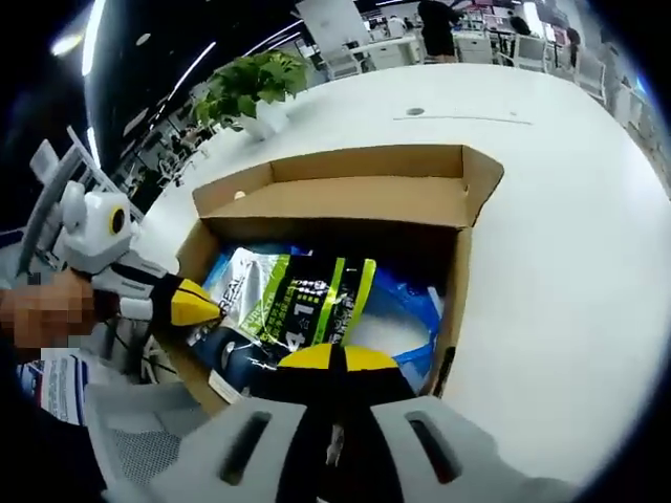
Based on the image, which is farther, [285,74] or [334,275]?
[285,74]

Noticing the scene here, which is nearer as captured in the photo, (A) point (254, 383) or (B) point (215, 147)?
(A) point (254, 383)

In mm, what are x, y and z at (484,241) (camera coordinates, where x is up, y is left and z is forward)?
(6, -144, 179)

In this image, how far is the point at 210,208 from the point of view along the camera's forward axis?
0.262 meters

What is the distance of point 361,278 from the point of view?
136mm

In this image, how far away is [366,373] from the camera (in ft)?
0.268

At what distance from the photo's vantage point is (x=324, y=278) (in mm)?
147

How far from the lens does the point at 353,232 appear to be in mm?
147

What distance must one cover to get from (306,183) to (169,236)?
55.1 cm

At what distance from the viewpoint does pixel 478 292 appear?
0.157 m

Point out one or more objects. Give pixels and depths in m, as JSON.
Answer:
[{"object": "potted green plant", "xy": [250, 86], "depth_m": 0.450}]

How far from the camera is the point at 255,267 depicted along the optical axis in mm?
181

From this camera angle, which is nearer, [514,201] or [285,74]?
[514,201]

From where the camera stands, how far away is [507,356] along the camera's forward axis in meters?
0.116

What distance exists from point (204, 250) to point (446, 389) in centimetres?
30.5

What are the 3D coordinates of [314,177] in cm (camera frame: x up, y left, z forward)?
(10.4, 3.3, 31.5)

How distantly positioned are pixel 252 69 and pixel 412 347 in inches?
27.14

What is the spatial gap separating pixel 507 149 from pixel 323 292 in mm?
324
